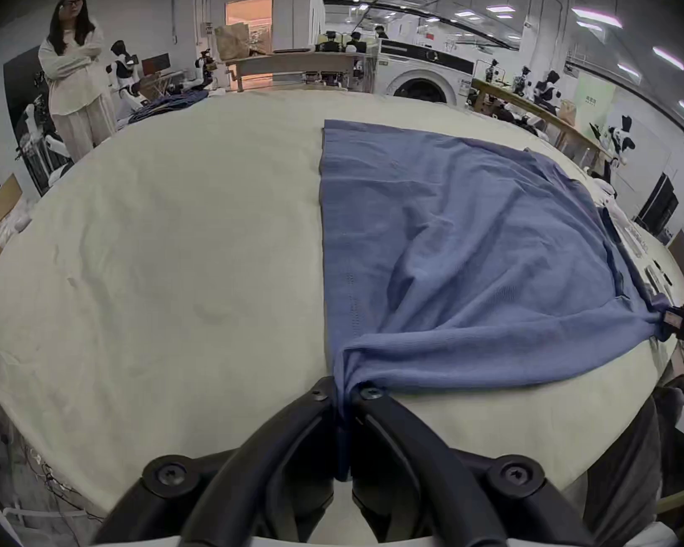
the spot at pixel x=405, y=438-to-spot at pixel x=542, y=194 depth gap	22.4 centimeters.
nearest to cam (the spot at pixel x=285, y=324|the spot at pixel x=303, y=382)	The spot at pixel x=303, y=382.
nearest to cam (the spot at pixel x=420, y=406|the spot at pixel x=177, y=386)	The spot at pixel x=177, y=386.
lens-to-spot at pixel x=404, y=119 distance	48.7 centimeters.
